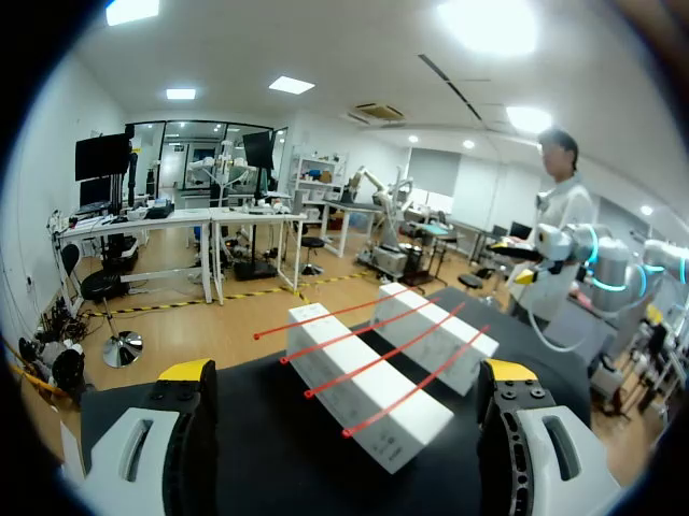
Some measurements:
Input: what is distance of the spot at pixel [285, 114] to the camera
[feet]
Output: 13.8
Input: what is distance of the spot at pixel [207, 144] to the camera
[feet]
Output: 13.5
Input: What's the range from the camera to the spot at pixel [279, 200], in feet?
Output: 6.5
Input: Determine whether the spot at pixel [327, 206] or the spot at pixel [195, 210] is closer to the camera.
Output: spot at pixel [195, 210]
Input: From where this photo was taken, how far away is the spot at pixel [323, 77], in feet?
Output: 7.8
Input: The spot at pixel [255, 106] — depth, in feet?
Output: 11.9
